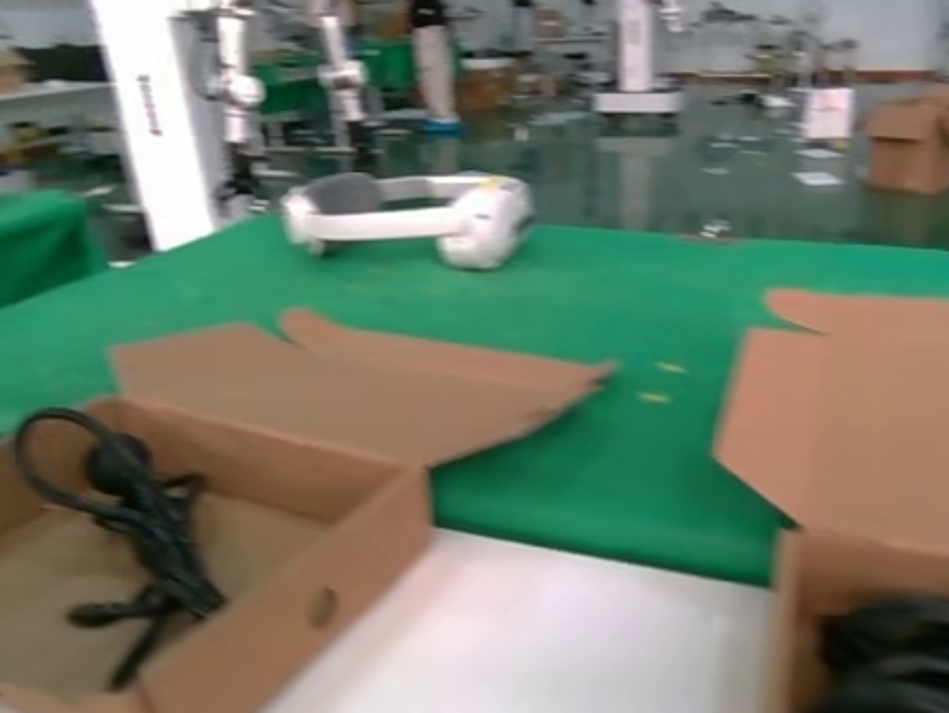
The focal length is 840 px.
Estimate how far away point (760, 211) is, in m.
3.784
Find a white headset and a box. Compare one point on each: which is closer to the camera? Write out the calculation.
White headset: at (484, 222), depth ≈ 80.1 cm
Box: at (313, 433), depth ≈ 48.9 cm
Comparison: 48.9 < 80.1
Closer: box
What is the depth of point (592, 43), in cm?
598.5
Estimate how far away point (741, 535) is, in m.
0.443
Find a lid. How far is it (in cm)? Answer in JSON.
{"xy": [413, 401], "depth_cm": 56.2}
